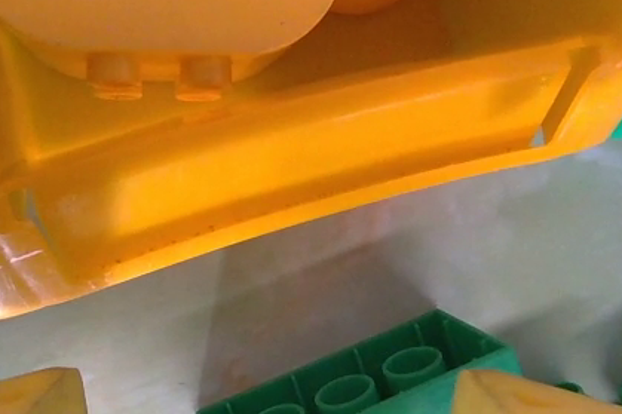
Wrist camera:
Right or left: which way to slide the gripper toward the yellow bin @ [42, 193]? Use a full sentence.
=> To reach the yellow bin, the hand has to go left.
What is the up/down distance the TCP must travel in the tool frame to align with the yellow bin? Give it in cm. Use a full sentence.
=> For the arm to point straight at the yellow bin, its up/down shift in the gripper's own frame is 3cm up.
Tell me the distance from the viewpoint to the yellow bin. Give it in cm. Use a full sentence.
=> By my estimate, the yellow bin is 8cm from the camera.
